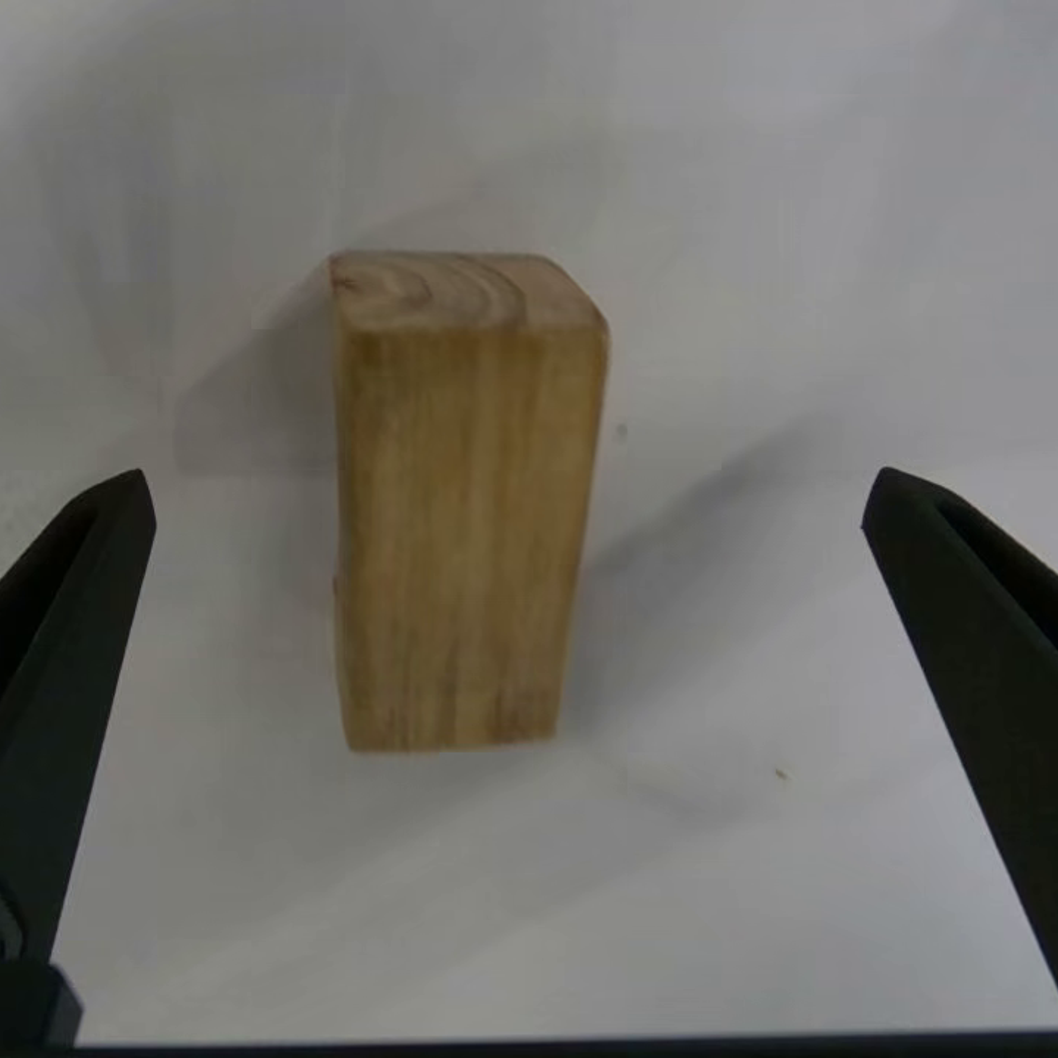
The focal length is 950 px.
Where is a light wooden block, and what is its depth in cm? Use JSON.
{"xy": [469, 328], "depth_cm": 9.9}
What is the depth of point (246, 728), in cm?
16.4
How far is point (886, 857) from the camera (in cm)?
20.8
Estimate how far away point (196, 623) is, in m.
0.151
